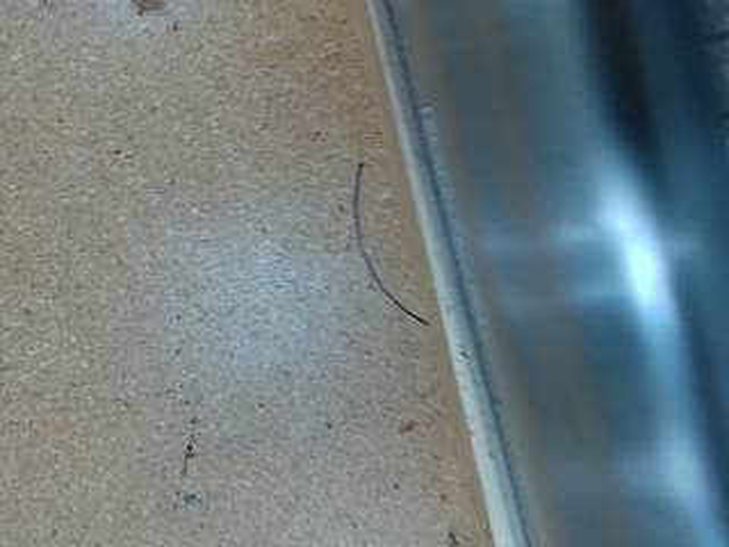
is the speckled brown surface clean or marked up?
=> It's marked, with a few dark specks and stains on it.
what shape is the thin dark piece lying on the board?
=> It's a shallow curve, like an arc.
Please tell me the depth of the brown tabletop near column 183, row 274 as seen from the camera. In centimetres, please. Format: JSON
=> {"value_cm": 29.3}
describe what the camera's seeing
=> A speckled brown board with a thin dark curved strand on it, next to a pale edge and a blurry shiny metallic surface on the right.
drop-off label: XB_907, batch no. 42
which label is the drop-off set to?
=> XB_907
